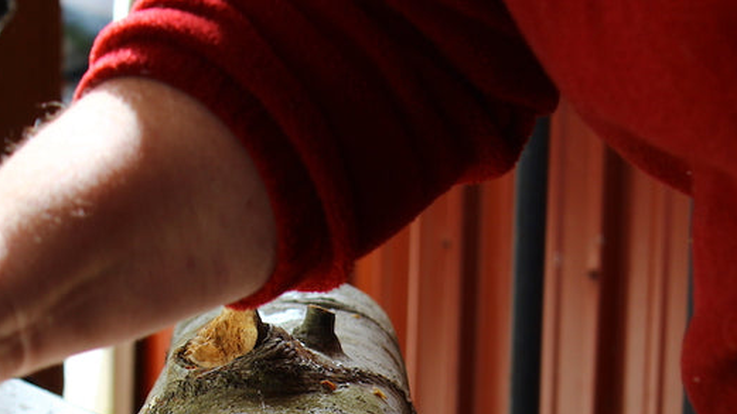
Operator: What's the distance from my viewpoint to the cut knot on log at column 222, row 341?
A. 148.6 cm B. 84.9 cm
Robot: B.
